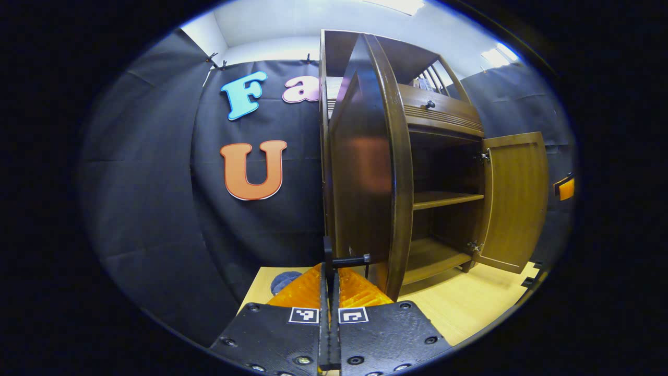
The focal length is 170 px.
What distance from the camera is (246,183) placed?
26.07 inches

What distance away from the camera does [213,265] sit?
0.535 meters

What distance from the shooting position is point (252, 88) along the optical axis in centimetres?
63.1

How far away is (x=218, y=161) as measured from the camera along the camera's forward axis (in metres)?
0.617

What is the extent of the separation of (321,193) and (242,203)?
1.185ft

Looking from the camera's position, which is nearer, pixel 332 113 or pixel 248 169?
pixel 332 113

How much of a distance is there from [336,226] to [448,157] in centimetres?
58.5

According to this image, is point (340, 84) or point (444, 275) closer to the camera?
point (340, 84)

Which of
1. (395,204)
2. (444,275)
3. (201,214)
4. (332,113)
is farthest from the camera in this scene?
(201,214)

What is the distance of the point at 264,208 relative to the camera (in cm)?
69.0

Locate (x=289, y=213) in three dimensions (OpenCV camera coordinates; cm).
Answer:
(-18.9, 11.8, 71.7)

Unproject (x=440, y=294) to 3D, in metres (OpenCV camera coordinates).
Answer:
(0.375, 0.407, 0.374)

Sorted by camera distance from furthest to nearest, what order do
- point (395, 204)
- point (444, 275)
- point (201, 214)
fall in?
1. point (201, 214)
2. point (444, 275)
3. point (395, 204)

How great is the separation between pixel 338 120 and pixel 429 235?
2.538 feet

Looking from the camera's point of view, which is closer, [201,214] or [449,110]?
[449,110]

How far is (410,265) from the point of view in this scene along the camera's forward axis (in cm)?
50.1

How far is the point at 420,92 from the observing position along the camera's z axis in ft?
1.116

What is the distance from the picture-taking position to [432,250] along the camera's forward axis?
1.874ft

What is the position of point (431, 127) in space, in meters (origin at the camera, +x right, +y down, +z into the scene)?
(0.252, -0.182, 0.342)

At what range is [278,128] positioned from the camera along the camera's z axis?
0.687 m

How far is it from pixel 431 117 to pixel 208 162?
2.823 ft

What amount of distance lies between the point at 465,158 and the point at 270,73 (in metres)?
1.036

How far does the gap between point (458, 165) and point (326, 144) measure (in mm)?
537
